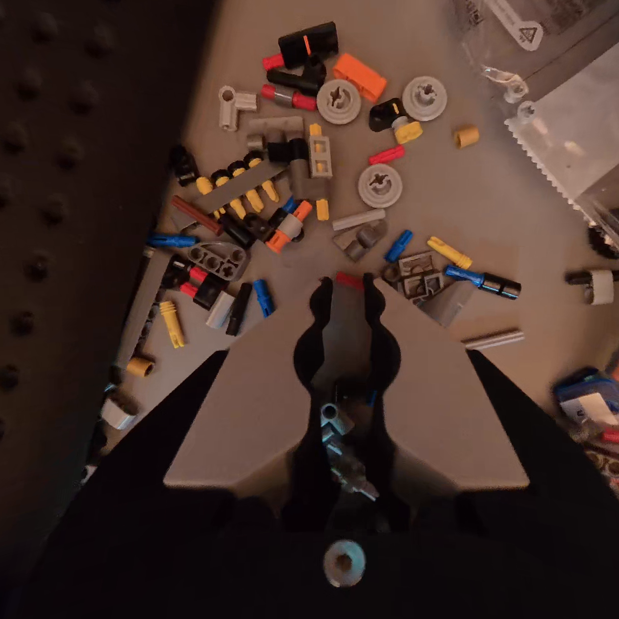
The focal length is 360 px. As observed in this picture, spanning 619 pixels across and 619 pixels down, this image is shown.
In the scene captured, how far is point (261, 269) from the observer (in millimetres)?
164

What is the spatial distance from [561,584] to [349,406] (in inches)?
4.59

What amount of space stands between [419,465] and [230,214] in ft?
0.430

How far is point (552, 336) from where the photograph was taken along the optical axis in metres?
0.146

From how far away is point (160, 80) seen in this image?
151 millimetres

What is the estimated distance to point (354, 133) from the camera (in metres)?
0.159

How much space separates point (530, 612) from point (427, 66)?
0.185 meters

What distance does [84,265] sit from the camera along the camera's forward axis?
150 mm

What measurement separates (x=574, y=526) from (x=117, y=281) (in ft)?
0.540

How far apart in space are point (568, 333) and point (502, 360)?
3.1cm

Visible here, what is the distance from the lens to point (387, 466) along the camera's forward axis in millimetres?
71

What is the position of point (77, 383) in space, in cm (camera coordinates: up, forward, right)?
(-3.0, 15.5, -9.2)

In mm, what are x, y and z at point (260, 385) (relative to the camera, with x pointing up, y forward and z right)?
(-18, 85, -11)

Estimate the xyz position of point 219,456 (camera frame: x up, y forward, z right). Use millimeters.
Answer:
(-28, 69, -16)

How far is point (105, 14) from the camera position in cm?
14.7

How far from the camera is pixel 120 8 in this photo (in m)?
0.146

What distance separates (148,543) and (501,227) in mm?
160

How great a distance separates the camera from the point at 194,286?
0.165 m
